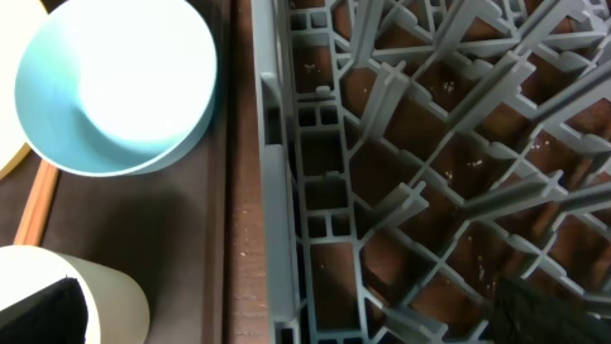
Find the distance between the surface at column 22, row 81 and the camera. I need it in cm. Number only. 22.3
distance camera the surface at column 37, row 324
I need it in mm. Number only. 75
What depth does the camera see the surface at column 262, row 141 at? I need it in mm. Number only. 161
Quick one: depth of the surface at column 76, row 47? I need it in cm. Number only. 24.9
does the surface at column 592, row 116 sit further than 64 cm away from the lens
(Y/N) N
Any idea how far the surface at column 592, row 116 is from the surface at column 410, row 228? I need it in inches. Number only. 5.3
